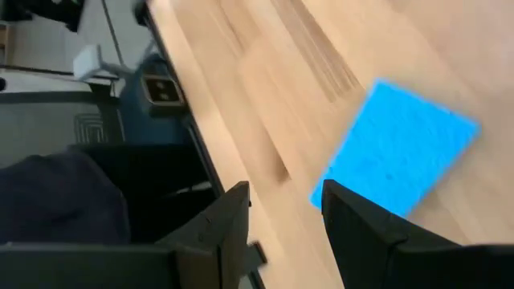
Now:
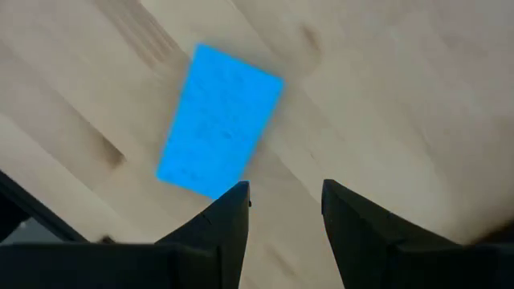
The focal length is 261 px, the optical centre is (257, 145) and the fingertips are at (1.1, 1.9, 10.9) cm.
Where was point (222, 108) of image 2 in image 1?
[392, 148]
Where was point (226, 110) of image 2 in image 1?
[397, 151]
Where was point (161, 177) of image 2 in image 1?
[313, 202]
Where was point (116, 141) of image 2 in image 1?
[286, 161]
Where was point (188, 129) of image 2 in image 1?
[350, 162]
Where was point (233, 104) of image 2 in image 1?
[407, 146]
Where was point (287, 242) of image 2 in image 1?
out of view
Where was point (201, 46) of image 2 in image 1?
[382, 82]
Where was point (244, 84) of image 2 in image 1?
[427, 125]
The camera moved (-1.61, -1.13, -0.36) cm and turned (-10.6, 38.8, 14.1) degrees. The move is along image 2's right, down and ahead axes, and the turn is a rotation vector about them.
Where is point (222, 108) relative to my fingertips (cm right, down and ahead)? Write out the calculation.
Match in image 1: (392, 148)
Lens distortion: small
With the camera's turn undone = (392, 148) rotated by (10.6, -38.8, -14.1) degrees = (197, 90)
Shift in x = 197 - 222 = -25 px
Pixels from centre = 197 - 257 = -60 px
Depth = (focal length · move right - pixels from centre · move ahead) / shift = (261 · (-1.61) - (-60) · (-0.36)) / (-25) = (-420.21 - 21.6) / (-25) = -441.81 / (-25) = 17.7 cm
Right of the camera = (x - centre x) · depth / focal length = (222 - 257) · 17.7 / 261 = -2.4 cm
Down from the camera = (y - centre y) · depth / focal length = (108 - 145) · 17.7 / 261 = -2.5 cm
Offset = (right, down, depth) - fingertips = (-2.4, -2.5, 17.7) - (1.1, 1.9, 10.9) = (-3.5, -4.4, 6.8) cm
Would the fingertips close on that exact spot? no
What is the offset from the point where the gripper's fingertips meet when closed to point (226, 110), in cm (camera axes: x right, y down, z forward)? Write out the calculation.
Match in image 1: (397, 151)
Lens distortion: small
With the camera's turn undone = (397, 151) rotated by (10.6, -38.8, -14.1) degrees = (202, 92)
Shift in x = 202 - 226 = -24 px
Pixels from centre = 202 - 257 = -55 px
Depth = (focal length · move right - pixels from centre · move ahead) / shift = (261 · (-1.61) - (-55) · (-0.36)) / (-24) = (-420.21 - 19.8) / (-24) = -440.01 / (-24) = 18.3 cm
Right of the camera = (x - centre x) · depth / focal length = (226 - 257) · 18.3 / 261 = -2.2 cm
Down from the camera = (y - centre y) · depth / focal length = (110 - 145) · 18.3 / 261 = -2.5 cm
Offset = (right, down, depth) - fingertips = (-2.2, -2.5, 18.3) - (1.1, 1.9, 10.9) = (-3.3, -4.4, 7.4) cm
Would the fingertips close on that exact spot? no
